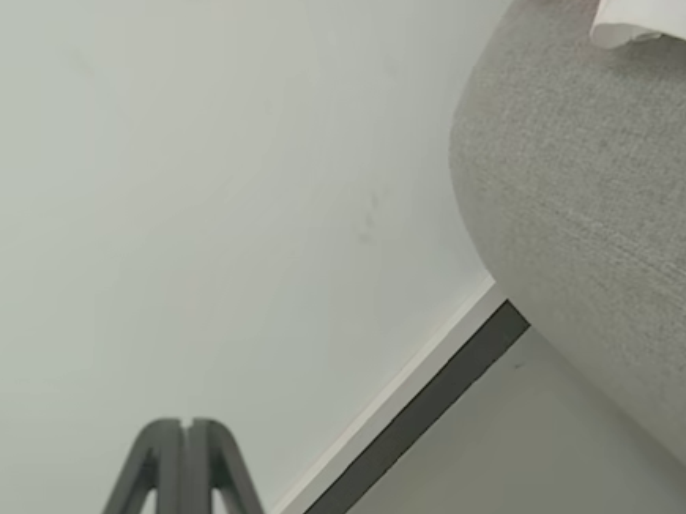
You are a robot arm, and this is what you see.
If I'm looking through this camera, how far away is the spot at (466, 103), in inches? 18 inches
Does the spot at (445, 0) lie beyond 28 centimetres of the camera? yes
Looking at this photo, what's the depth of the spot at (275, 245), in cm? 69 centimetres
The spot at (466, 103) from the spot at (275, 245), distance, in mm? 282 millimetres
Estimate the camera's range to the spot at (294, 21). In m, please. 0.64 metres
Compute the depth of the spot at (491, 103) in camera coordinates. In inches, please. 16 inches
